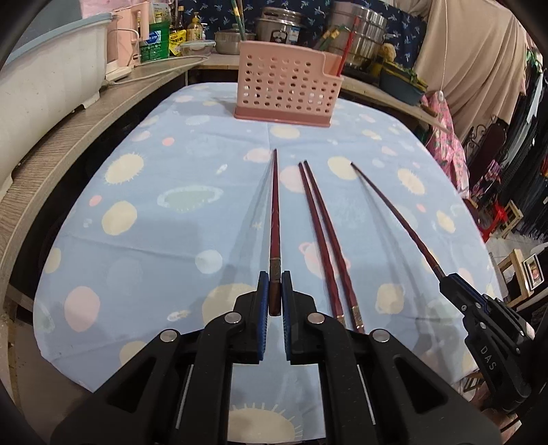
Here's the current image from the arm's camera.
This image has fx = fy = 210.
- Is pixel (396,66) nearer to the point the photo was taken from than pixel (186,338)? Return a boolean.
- False
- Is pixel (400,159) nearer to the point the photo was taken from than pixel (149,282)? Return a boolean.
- False
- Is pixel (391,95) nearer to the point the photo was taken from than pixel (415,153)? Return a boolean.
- False
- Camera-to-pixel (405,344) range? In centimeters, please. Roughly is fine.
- 15 cm
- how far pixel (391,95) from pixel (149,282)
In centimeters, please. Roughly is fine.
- 102 cm
